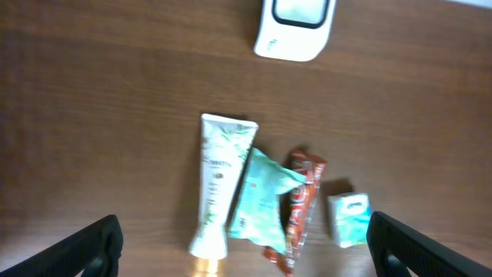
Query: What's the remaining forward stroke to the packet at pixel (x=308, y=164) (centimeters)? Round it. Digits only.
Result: 24
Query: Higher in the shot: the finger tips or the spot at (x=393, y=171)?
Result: the spot at (x=393, y=171)
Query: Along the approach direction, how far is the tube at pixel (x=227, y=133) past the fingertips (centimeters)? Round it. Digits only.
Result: 24
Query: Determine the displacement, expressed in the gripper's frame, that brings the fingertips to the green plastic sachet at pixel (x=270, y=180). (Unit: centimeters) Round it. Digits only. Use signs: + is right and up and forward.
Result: (3, -12, 20)
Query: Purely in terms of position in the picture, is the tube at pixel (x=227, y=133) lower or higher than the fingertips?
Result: higher
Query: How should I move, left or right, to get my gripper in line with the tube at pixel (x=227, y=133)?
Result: left
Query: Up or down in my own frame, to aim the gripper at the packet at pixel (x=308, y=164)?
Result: down
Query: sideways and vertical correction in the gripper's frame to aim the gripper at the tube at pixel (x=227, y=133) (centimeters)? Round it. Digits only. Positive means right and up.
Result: (-3, -7)
